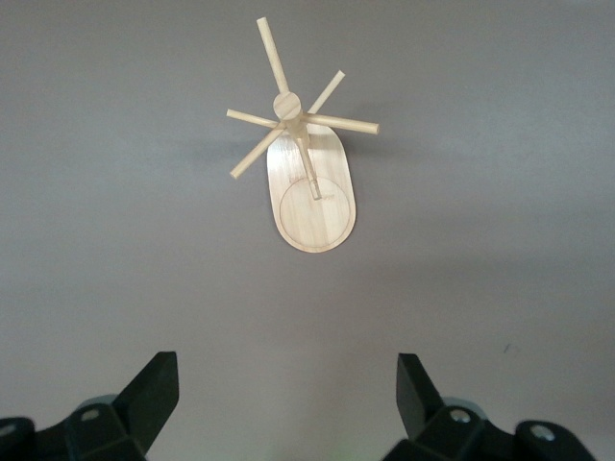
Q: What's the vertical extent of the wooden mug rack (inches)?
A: 11.1
